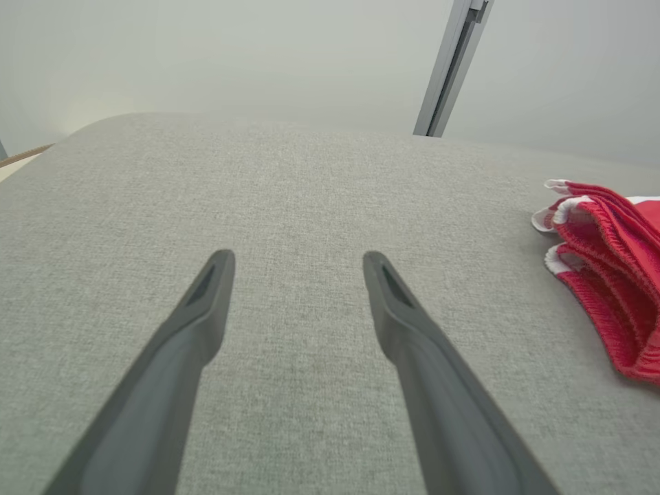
(1) Pick the nearer of the surface at x=130, y=175 and the surface at x=122, y=309. Use a full sentence.
Solution: Looking at the surface at x=130, y=175 and the surface at x=122, y=309, what sits nearer the lens is the surface at x=122, y=309.
(2) Which of the surface at x=400, y=458 and the surface at x=11, y=234 is the camera farther from? Use a full sentence.
Solution: Of the surface at x=400, y=458 and the surface at x=11, y=234, the one with the larger depth is the surface at x=11, y=234.
(3) Looking at this photo, what's the depth of the surface at x=395, y=316? Use a full sentence.
Solution: The photo places the surface at x=395, y=316 at a depth of 7.9 centimetres.
(4) Say how much deeper the surface at x=104, y=100 sits than the surface at x=400, y=183. Use a full sentence.
Solution: The front-to-back separation from the surface at x=400, y=183 back to the surface at x=104, y=100 is 39.3 centimetres.
(5) Say how far the surface at x=11, y=234 is from the surface at x=104, y=100. Use a full sentence.
Solution: The straight-line distance between the surface at x=11, y=234 and the surface at x=104, y=100 is 64.7 centimetres.
